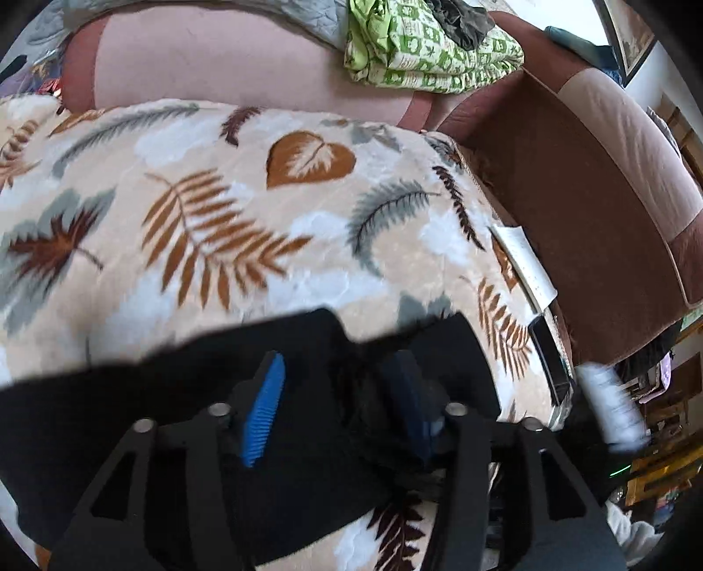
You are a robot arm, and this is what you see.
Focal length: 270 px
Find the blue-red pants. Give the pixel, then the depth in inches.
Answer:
No blue-red pants in this image
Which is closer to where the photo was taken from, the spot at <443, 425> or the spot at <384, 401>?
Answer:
The spot at <443, 425>
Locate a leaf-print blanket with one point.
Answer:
<211, 211>
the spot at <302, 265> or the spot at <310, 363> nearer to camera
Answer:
The spot at <310, 363>
